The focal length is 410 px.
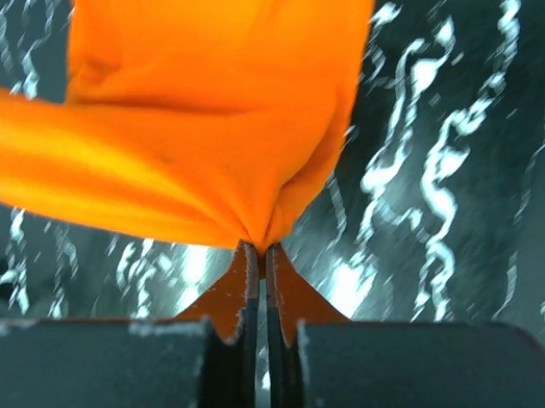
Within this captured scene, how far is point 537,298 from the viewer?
278 millimetres

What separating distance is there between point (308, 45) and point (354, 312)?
19.4 cm

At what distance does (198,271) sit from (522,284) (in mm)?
233

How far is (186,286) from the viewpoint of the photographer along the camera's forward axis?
0.327 metres

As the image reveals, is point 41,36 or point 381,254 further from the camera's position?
point 41,36

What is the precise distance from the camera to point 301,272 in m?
0.307

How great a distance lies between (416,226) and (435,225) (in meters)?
0.013

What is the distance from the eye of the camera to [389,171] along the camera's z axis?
28.5 centimetres

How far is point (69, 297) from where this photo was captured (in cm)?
35.0

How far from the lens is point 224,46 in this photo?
0.929ft

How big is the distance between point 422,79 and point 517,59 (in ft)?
0.193

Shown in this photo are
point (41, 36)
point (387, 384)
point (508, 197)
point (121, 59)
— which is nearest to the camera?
point (387, 384)

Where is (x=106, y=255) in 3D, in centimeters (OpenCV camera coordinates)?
(-13.8, 4.3, 33.7)

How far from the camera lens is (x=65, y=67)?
32.0 centimetres

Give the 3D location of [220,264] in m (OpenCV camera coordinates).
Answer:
(-0.041, 0.048, 0.320)

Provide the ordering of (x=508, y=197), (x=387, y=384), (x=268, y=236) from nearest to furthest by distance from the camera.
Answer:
(x=387, y=384) → (x=268, y=236) → (x=508, y=197)

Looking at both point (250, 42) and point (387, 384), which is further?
point (250, 42)

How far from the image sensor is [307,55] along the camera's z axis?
274mm

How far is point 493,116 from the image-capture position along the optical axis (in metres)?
0.267

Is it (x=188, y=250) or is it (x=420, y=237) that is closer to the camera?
(x=420, y=237)

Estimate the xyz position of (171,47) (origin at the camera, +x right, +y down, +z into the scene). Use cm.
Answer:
(-7.3, -11.3, 29.0)

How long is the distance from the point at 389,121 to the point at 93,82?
0.709 ft

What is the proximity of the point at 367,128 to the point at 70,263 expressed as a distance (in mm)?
267
